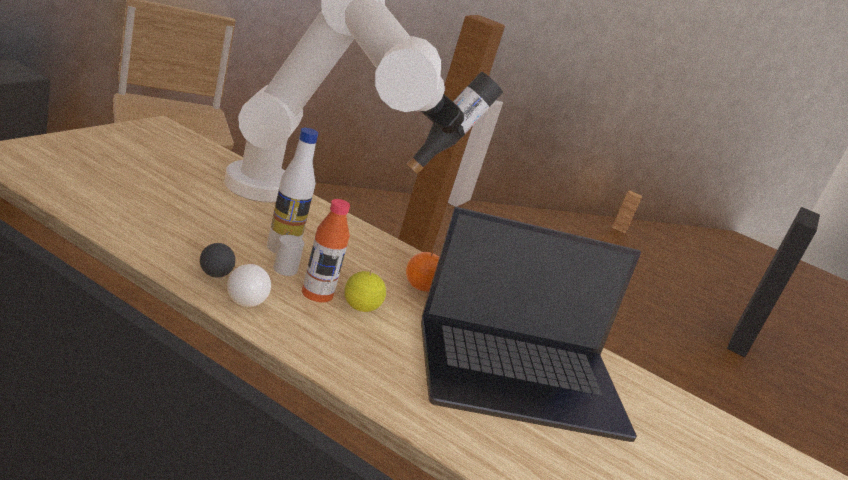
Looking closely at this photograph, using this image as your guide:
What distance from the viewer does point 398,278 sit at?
1.419 m

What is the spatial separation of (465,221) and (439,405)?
305mm

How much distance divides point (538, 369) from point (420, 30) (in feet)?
9.413

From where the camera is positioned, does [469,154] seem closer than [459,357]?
No

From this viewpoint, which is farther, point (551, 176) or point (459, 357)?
point (551, 176)

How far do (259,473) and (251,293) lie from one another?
417 millimetres

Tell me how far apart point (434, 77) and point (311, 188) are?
29.1 cm

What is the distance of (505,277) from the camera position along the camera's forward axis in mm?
1286

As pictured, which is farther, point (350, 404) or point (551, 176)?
point (551, 176)

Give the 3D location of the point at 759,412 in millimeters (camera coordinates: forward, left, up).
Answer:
(3233, -1421, -731)

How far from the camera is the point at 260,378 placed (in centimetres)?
251.9

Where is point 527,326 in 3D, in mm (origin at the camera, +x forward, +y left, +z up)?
(1323, -179, -150)

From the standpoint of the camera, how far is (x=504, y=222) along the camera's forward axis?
1.251 m

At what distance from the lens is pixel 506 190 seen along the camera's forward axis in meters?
4.503

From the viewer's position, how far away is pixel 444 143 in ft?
4.878

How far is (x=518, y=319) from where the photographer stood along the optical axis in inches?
51.85

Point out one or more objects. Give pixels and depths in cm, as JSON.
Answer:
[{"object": "cylinder", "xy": [288, 255], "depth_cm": 129.8}, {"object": "ball", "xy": [249, 285], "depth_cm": 116.2}]

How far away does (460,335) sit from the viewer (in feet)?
4.193
